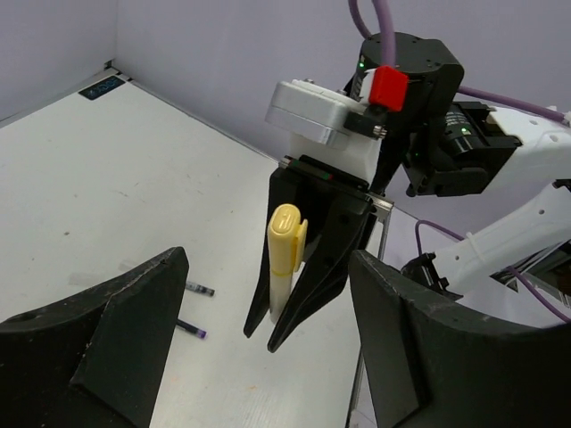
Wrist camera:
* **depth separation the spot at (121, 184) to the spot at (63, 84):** 10.9 centimeters
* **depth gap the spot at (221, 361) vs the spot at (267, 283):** 23.1 centimeters
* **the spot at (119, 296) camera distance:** 9.2 centimeters
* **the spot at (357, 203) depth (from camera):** 21.1 centimeters
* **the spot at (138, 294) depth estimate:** 10.1 centimeters
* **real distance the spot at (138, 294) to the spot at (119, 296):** 1.0 centimeters
